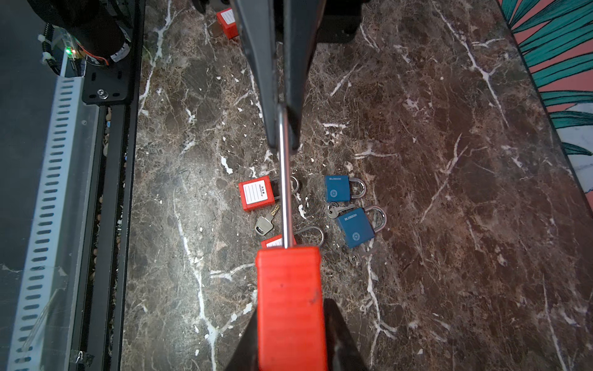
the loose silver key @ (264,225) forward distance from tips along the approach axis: 190 mm
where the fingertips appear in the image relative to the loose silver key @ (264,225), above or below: below
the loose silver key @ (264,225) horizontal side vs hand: left
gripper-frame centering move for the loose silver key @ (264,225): left by 40 mm and down by 91 mm
